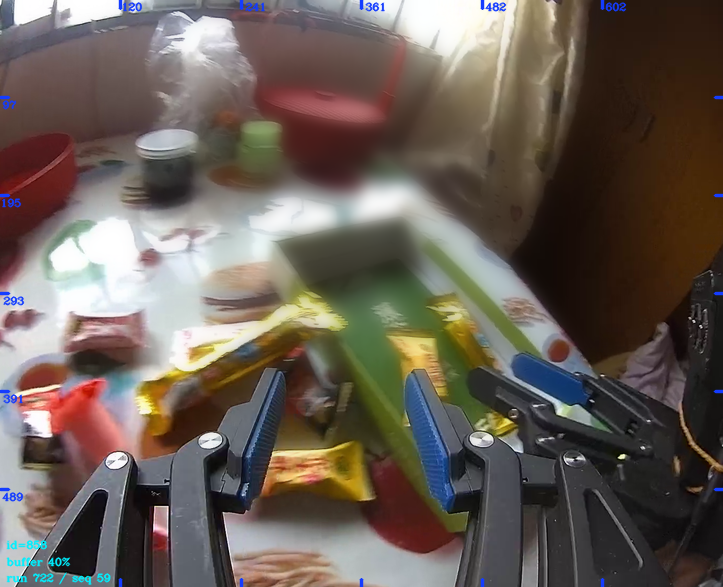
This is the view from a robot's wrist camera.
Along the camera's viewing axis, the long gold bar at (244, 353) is 0.175m out.
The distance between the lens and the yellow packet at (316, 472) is 0.155m.
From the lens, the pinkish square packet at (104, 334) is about 0.167m away.
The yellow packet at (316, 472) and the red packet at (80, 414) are 0.133m apart.
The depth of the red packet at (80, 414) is 0.114m.
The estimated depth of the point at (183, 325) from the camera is 0.212m.
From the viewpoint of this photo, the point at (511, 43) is 0.516m away.
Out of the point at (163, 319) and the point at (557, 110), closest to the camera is the point at (163, 319).
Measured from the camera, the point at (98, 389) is 0.132m away.
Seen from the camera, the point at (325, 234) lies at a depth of 0.274m.
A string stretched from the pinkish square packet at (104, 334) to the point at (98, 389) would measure 0.051m.
